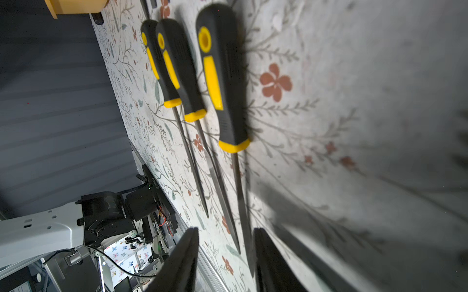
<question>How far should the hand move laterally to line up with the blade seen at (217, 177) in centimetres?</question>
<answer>Something like 0.9 cm left.</answer>
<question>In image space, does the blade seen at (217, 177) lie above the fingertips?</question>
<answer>Yes.</answer>
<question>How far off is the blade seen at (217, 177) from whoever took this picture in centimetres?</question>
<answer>The blade seen at (217, 177) sits about 12.7 cm away.</answer>
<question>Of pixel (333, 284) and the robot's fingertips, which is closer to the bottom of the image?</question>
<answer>Pixel (333, 284) is nearer the bottom of the image than the robot's fingertips.</answer>
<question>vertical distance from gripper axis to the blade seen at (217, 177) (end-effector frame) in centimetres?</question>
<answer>Shift 0.9 cm up to line up.</answer>
